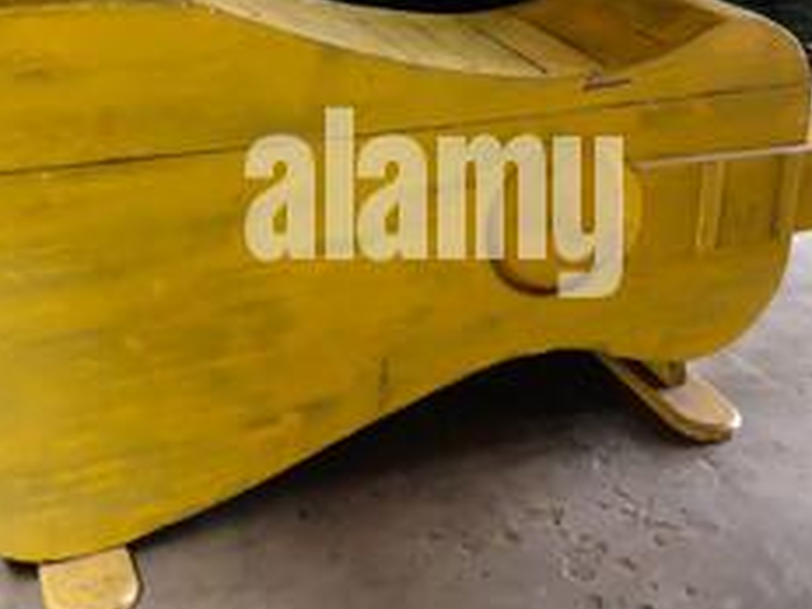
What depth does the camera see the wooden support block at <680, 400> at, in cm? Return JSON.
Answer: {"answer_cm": 258.2}
